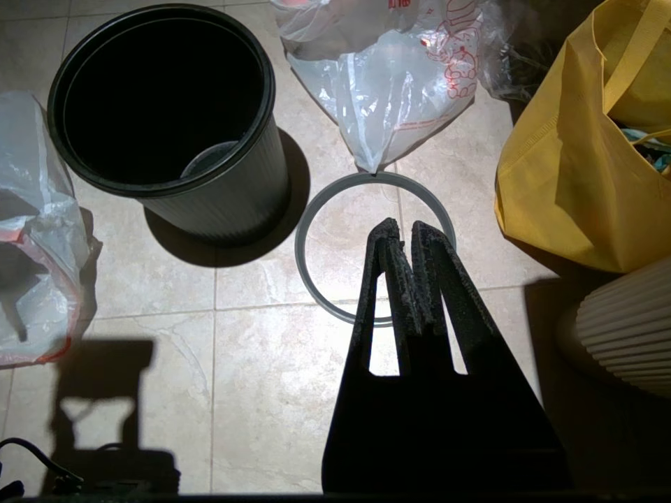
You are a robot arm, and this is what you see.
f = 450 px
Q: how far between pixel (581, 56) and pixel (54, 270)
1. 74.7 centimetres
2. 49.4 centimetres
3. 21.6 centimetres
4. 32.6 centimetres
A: 1
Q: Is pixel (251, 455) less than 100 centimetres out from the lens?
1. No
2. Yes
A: 2
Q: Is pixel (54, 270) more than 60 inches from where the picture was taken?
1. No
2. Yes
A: 1
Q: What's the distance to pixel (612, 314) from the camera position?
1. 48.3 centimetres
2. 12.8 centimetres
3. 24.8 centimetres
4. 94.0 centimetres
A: 1
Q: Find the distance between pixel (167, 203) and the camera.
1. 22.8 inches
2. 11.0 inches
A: 1
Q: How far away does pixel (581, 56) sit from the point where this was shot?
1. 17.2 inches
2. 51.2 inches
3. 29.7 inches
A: 1
